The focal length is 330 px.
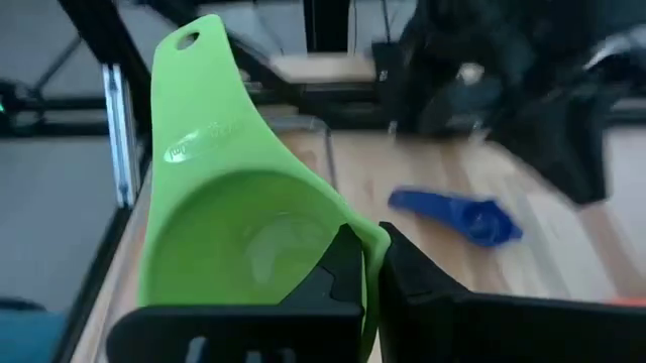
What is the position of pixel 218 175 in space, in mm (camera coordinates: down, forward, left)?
(-3, 117, 38)

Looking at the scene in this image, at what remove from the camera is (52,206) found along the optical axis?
4.274 ft

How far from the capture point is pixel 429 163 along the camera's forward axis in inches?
16.17

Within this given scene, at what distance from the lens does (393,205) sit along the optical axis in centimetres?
37.3

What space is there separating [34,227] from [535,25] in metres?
1.65

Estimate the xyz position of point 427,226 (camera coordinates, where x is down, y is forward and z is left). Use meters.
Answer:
(0.047, 0.358, -0.110)

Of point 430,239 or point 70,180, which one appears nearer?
point 430,239

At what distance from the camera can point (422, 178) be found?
397 millimetres

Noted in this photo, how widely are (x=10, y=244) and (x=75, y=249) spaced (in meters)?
0.26

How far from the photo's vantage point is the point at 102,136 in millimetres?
445

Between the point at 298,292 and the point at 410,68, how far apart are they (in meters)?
0.38

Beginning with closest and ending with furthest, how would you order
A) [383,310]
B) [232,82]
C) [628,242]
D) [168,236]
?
1. [383,310]
2. [168,236]
3. [232,82]
4. [628,242]

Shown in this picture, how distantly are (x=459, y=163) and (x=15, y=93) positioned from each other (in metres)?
0.61

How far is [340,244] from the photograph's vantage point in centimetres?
8.8

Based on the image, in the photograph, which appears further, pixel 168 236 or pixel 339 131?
pixel 339 131

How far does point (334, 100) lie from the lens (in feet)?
1.49

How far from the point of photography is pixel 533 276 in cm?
32.1

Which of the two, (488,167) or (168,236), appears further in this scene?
(488,167)

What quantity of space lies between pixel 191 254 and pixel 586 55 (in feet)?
0.85

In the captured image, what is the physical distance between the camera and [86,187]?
4.451 feet

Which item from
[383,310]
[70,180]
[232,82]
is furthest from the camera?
[70,180]

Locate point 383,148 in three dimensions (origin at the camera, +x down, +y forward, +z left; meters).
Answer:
(-0.044, 0.428, -0.073)

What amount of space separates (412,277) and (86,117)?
0.53 meters

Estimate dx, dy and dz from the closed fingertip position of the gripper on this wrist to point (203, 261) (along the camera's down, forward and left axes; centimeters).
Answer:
(1.1, 1.5, 5.7)

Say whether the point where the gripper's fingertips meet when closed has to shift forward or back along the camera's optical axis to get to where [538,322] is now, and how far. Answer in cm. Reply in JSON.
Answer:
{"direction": "back", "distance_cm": 7.4}

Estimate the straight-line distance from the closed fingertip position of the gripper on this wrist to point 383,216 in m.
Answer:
0.26

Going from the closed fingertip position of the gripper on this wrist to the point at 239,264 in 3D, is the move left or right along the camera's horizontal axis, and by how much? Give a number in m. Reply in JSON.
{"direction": "left", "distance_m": 0.046}
